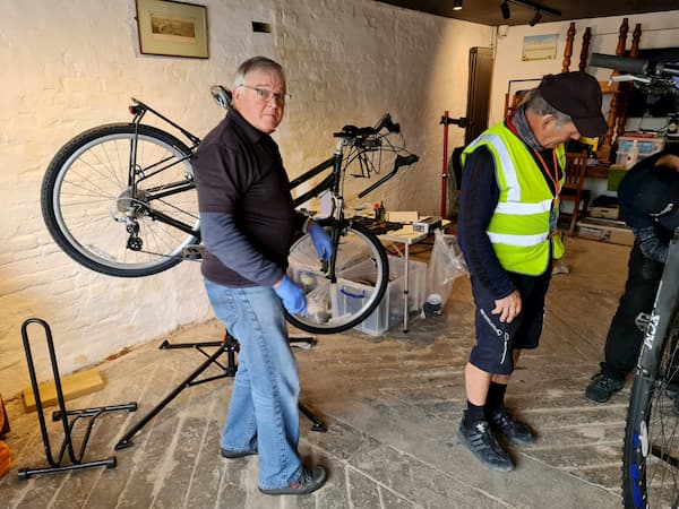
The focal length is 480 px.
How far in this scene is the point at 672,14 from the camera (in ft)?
16.6

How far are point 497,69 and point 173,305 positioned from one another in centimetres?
526

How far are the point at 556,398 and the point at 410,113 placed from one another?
3.42 meters

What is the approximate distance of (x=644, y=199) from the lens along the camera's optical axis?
2.02 meters

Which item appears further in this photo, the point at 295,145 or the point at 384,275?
the point at 295,145

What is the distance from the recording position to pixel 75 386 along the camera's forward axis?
2.52 meters

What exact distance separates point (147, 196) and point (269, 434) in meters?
1.07

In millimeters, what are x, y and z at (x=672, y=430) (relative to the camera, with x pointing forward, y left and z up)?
(2258, -1556, -822)

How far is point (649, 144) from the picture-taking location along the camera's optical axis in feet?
16.4

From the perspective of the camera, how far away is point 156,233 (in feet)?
9.50

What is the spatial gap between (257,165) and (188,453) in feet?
4.43

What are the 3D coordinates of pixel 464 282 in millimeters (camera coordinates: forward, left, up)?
(4090, -1058, -234)

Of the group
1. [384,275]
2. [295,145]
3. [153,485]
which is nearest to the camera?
[153,485]

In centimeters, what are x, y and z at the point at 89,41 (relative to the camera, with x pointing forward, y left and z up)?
(239, 124, 106)

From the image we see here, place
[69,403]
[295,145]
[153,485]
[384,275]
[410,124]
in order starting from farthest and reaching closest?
[410,124], [295,145], [384,275], [69,403], [153,485]

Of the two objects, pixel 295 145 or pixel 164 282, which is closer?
pixel 164 282

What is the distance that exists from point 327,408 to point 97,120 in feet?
6.15

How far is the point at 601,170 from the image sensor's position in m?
5.29

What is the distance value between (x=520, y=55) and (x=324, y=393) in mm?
5372

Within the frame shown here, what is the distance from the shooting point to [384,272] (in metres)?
2.90

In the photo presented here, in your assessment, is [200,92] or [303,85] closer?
[200,92]

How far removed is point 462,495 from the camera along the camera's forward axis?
1.83 meters

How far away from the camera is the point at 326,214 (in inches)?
123
